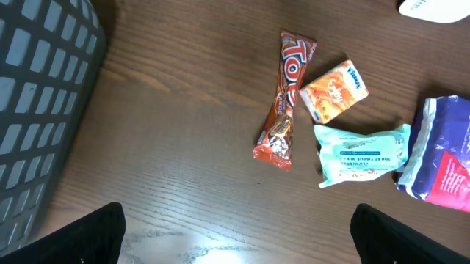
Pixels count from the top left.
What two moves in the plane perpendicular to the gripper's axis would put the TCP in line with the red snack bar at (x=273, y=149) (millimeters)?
46 to the right / 79 down
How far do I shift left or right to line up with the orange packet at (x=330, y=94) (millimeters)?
118 to the right
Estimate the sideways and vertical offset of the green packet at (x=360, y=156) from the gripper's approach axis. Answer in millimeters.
150 to the right / 81 down
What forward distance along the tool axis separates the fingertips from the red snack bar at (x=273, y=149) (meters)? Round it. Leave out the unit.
0.19
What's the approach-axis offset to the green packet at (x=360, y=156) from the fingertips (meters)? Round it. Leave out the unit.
0.18
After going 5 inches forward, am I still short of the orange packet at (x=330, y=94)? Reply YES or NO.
YES
